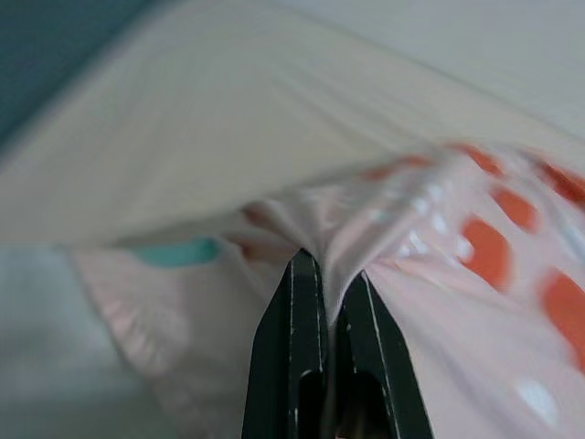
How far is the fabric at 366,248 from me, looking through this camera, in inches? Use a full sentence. Measured from the camera, the fabric at 366,248 is 4 inches away.
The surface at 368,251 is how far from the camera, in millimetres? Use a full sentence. Relative to the camera, the surface at 368,251 sits at a depth of 102 millimetres.
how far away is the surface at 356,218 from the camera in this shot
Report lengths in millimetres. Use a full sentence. Seen from the camera, the surface at 356,218 lies at a depth of 116 millimetres.
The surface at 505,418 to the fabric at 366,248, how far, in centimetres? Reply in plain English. Straight-line distance, the surface at 505,418 to the fabric at 366,248: 7 centimetres.
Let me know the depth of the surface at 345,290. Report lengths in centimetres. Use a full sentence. The camera sees the surface at 345,290 at a depth of 8 centimetres.
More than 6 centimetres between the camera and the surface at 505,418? yes
